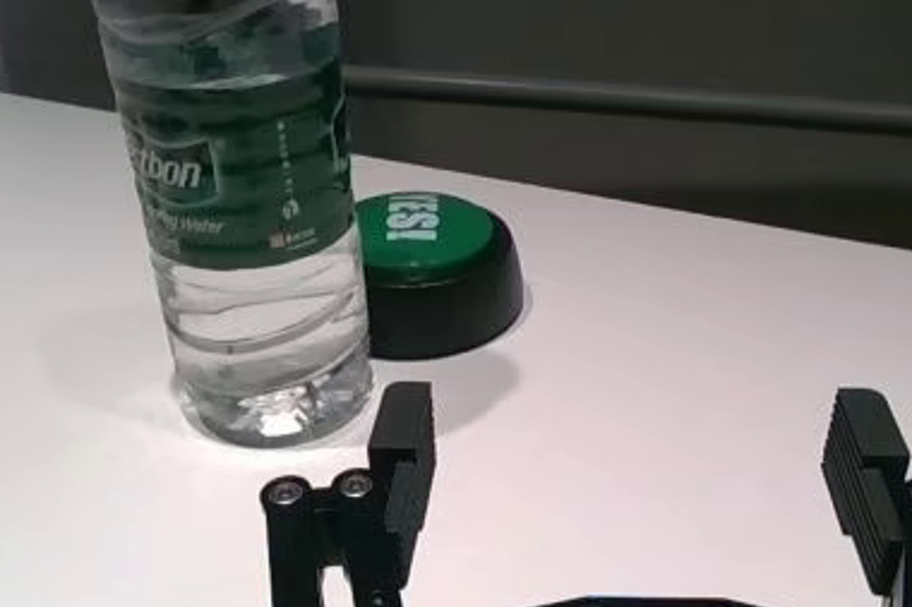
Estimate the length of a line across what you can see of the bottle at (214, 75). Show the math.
Real span ≈ 5.9 cm
Opposite edges: (113, 88), (339, 61)
Span in the image = √((339 - 113)² + (88 - 61)²) = 228 px
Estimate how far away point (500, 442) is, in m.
0.31
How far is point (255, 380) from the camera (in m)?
0.29
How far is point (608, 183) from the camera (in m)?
0.99
